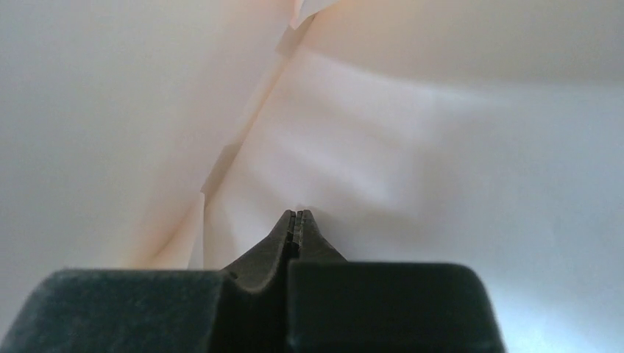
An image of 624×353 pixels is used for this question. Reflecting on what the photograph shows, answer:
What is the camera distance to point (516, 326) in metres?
0.104

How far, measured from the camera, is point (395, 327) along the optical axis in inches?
1.17

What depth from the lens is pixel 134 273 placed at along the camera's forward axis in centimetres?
3.3

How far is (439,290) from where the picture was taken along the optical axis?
0.032m

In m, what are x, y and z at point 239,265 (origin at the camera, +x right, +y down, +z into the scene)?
(-0.019, 0.022, 0.083)

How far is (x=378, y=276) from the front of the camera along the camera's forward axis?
3.3cm

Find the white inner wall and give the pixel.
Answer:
(411, 147)

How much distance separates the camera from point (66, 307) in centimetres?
3.0

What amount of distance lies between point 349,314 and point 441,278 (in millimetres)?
11

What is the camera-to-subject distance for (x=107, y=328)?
2.9 centimetres

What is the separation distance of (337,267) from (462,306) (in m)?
0.013

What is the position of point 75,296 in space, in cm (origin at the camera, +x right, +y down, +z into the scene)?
(-2.3, 1.1, 3.1)

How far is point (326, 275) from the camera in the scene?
3.3 centimetres
